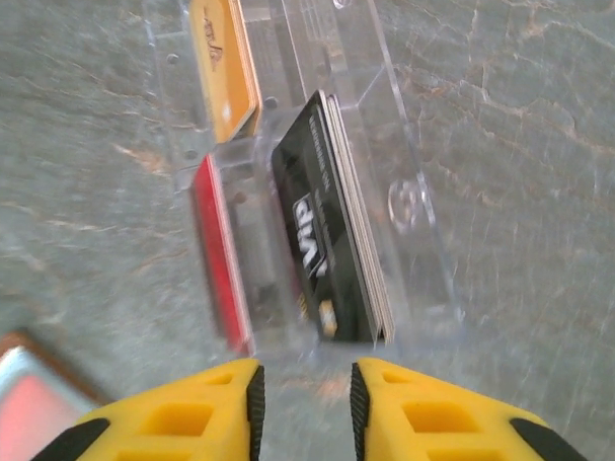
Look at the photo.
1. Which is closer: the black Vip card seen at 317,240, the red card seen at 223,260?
That's the black Vip card.
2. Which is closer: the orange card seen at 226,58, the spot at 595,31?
That's the orange card seen at 226,58.
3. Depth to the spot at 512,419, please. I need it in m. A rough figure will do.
Depth: 0.06 m.
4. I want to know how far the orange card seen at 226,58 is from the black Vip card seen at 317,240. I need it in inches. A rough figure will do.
Just about 4 in.
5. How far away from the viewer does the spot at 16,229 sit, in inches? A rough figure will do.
Depth: 9 in.
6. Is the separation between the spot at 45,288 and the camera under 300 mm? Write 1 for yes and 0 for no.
1
